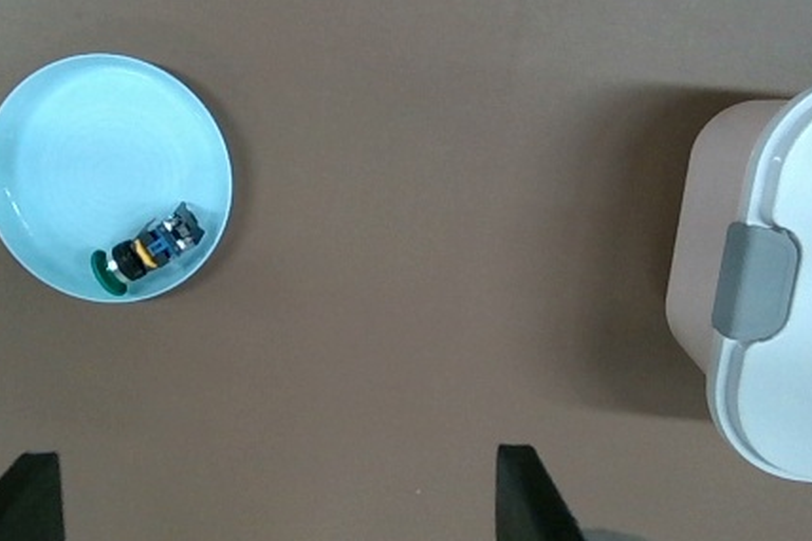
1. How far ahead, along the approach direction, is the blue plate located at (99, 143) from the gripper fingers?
Approx. 0.389 m
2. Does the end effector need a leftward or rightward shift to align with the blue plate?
Left
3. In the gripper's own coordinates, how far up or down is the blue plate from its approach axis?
0.059 m up
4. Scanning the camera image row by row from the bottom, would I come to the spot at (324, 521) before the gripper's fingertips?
Yes
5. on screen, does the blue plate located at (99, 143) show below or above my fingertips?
Above
